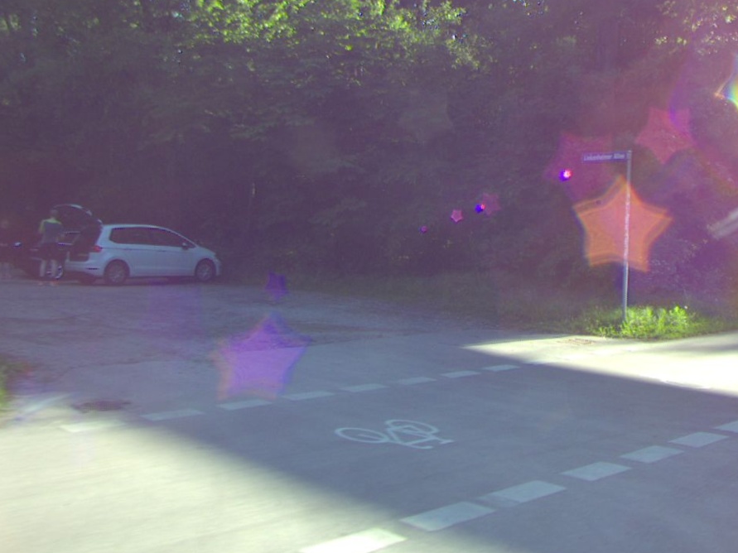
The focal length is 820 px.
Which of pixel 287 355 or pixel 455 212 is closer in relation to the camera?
pixel 287 355

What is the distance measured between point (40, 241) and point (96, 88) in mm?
9470

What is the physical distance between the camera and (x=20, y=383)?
27.0ft

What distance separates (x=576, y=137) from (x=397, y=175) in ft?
16.7

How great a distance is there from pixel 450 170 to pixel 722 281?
6761 millimetres

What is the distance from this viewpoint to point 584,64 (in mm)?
17432

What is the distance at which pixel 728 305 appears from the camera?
50.0 feet

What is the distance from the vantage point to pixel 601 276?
1798 centimetres

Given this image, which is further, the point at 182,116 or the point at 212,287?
the point at 182,116

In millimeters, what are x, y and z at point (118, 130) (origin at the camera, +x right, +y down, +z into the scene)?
(-8428, -4742, 27654)

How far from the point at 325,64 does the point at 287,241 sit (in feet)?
19.1

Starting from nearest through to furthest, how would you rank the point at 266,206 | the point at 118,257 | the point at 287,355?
the point at 287,355, the point at 118,257, the point at 266,206

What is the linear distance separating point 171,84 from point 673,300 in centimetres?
1453

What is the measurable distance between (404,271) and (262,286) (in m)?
3.55

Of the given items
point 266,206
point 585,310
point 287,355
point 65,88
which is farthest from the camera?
point 266,206

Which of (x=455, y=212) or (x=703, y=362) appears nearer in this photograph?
(x=703, y=362)

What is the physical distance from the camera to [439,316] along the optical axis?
1447 centimetres

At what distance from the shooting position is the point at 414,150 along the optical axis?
68.8 feet

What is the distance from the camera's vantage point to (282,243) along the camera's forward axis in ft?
76.3

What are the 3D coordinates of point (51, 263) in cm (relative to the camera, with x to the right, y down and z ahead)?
(-790, -31, 2060)

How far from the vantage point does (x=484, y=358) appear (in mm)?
10238

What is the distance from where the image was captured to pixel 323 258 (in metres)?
22.1

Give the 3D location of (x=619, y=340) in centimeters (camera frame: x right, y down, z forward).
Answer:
(362, 89, 1188)
